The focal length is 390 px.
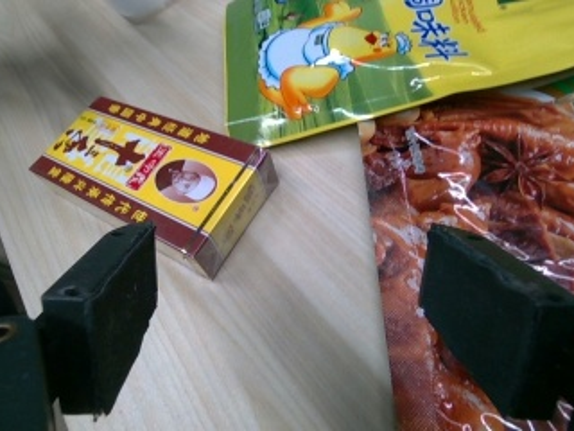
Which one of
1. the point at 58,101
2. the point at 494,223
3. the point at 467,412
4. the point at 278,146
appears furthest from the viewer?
the point at 58,101

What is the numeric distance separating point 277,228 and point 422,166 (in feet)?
0.220

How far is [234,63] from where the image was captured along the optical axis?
0.223 m

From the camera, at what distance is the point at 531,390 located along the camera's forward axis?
70mm

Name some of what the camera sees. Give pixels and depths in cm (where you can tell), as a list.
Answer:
- red clear-wrapped food packet [499,207]
- yellow-green spouted pouch [409,54]: 19.4 cm

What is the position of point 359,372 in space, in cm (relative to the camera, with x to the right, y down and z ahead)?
(2.5, 5.6, 14.1)

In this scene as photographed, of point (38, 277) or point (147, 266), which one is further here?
point (38, 277)

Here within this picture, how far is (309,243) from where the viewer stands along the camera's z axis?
0.170 metres

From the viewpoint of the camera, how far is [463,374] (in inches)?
5.06

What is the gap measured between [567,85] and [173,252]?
187mm

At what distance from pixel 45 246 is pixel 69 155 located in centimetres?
5.1

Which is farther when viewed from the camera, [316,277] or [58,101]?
[58,101]

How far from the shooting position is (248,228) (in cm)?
18.0

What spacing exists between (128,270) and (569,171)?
0.521 feet

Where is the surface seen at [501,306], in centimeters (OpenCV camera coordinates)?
(3.8, 1.6, 7.3)

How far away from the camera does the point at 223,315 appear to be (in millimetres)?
160

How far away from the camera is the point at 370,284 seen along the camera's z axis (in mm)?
156

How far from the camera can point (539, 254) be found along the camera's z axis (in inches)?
5.51
